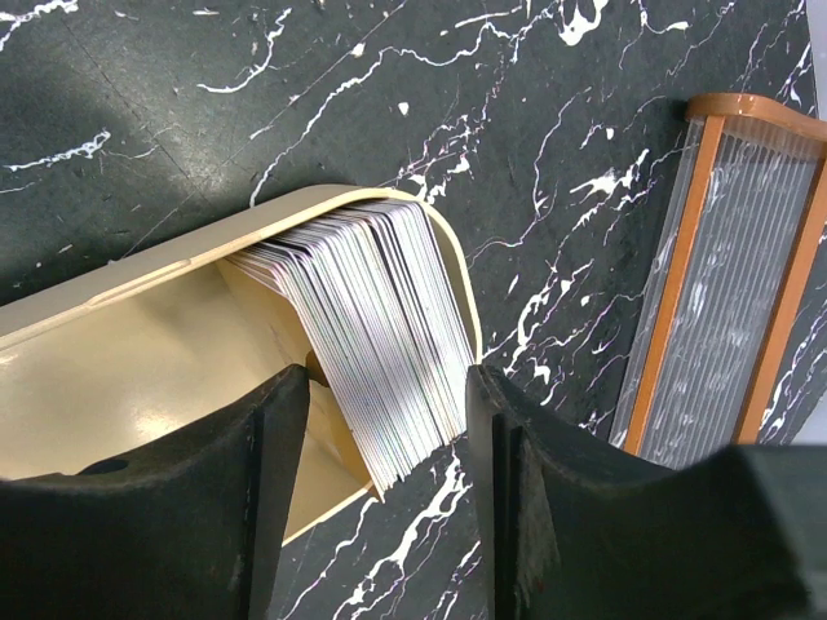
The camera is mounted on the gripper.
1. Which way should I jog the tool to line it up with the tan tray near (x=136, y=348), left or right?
From what I can see, left.
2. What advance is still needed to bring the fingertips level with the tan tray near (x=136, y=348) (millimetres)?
It's 16 mm.
